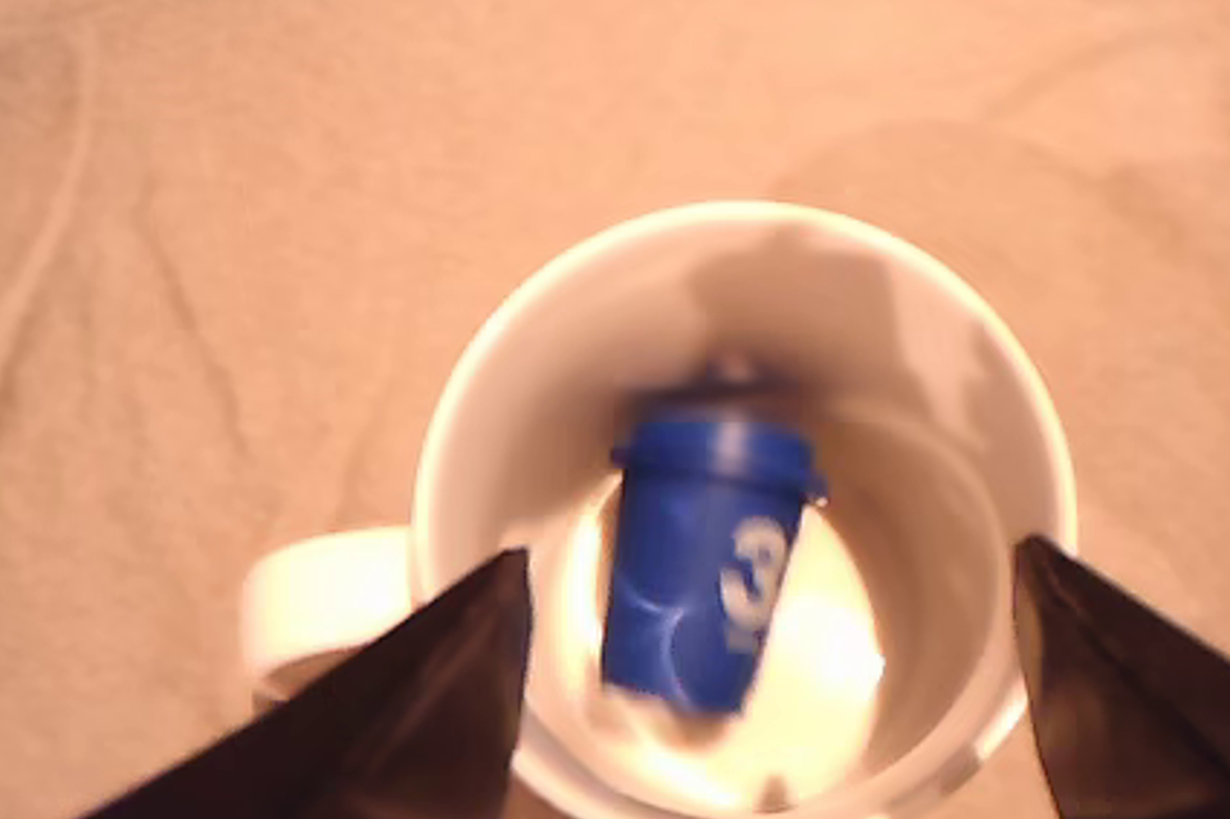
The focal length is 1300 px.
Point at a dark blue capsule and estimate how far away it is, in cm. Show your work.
Position in the image: (698, 565)
Edge pixels: (705, 710), (722, 418)
Apparent span = sqrt((722 - 705)^2 + (710 - 418)^2) = 292 px
Actual span: about 4.2 cm
Depth = focal length * actual span / apparent span = 1300 * 4.2 / 292 = 18.7 cm
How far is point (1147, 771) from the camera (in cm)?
9.3
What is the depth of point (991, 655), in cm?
16.4
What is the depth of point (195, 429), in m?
0.24
